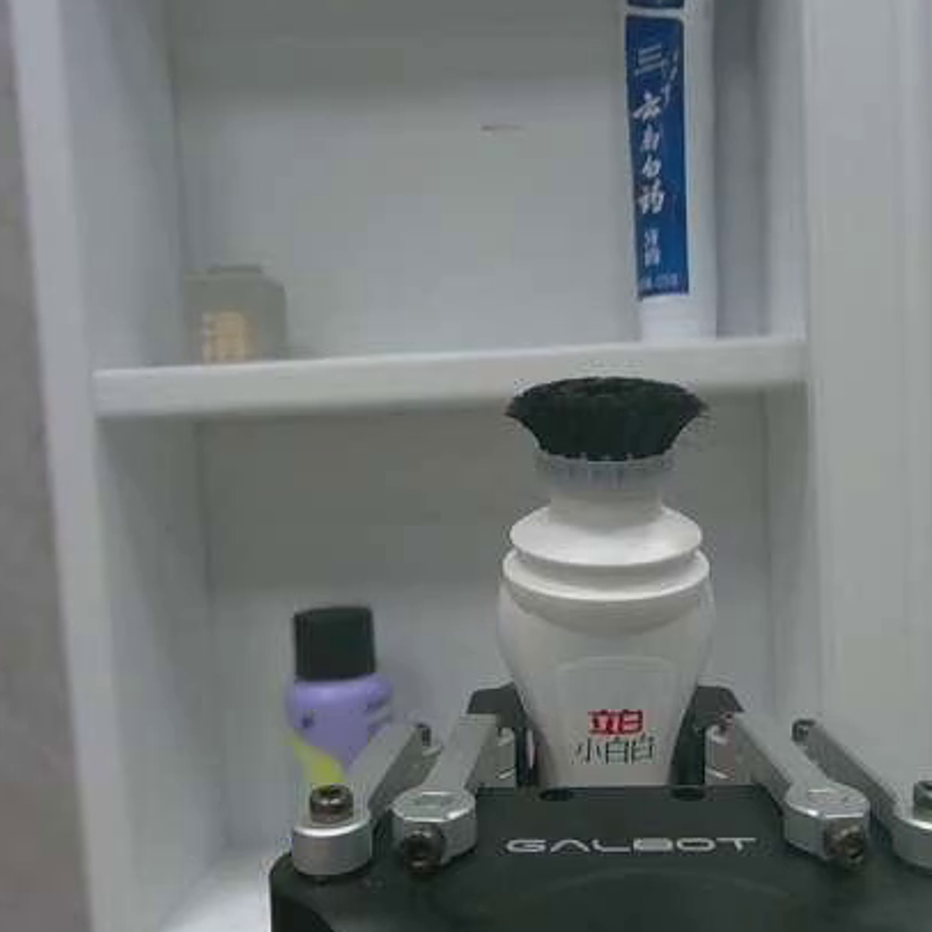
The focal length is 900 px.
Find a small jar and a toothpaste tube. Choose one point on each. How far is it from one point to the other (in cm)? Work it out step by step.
Small jar: at (233, 313), depth ≈ 35.1 cm
Toothpaste tube: at (666, 125), depth ≈ 36.3 cm
Offset across the image ≈ 18.8 cm
Depth offset = 36.3 - 35.1 = 1.2 cm
Distance = √(offset across the image² + depth offset²) = √(18.8² + 1.2²) = 18.8 cm
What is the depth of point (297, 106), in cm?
39.7
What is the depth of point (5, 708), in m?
0.44
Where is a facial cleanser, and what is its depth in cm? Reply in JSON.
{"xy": [607, 618], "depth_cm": 17.4}
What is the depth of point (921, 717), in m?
0.31
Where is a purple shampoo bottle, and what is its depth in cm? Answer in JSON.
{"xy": [338, 696], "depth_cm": 36.3}
